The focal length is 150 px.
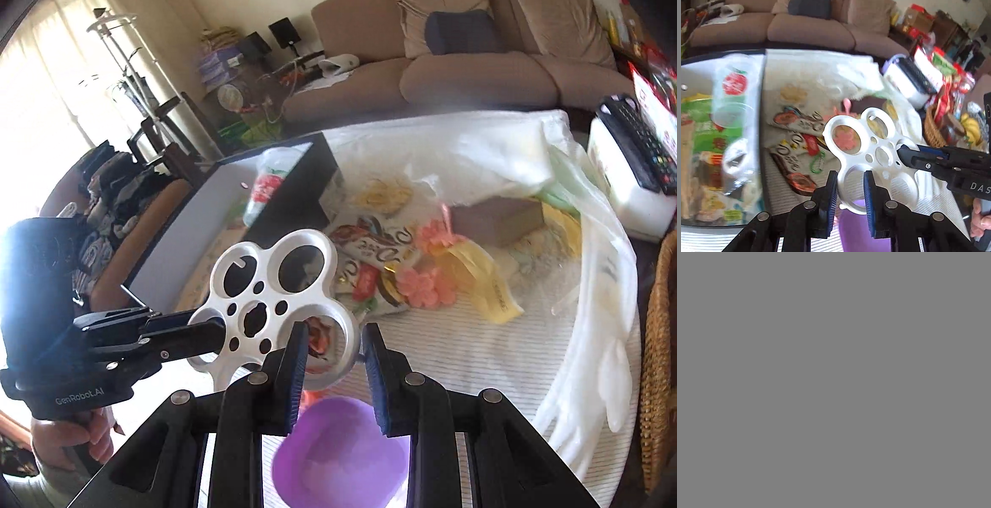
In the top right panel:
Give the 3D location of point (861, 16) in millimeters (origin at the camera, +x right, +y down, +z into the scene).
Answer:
(219, -1084, 1217)

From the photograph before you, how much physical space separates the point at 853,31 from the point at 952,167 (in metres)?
1.25

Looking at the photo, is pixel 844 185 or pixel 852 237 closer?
pixel 844 185

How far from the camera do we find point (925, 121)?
0.42 metres

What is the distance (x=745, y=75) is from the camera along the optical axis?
22.3 centimetres

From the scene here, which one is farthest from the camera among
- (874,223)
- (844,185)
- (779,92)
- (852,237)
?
(779,92)

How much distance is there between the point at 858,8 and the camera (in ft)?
3.81

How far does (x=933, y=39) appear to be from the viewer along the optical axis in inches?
65.68

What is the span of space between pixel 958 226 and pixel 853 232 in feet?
1.02

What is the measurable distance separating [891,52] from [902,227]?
1.37 metres

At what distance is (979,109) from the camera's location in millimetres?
897

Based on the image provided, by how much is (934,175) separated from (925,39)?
7.472ft

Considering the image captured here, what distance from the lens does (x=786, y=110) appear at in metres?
0.32

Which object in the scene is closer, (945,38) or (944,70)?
(944,70)

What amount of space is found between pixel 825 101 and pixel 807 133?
11.6cm

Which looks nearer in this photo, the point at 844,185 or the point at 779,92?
the point at 844,185

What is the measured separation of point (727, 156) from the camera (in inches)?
7.41

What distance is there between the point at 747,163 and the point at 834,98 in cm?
22.8

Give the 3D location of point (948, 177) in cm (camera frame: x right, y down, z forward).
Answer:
(9.5, 4.3, 9.9)

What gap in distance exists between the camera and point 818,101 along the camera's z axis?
1.242ft

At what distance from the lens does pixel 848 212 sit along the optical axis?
229mm

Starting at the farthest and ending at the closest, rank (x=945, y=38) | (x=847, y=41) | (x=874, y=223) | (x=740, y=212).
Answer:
(x=945, y=38), (x=847, y=41), (x=740, y=212), (x=874, y=223)

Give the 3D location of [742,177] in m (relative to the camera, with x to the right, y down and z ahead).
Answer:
(-0.140, 0.072, 0.187)
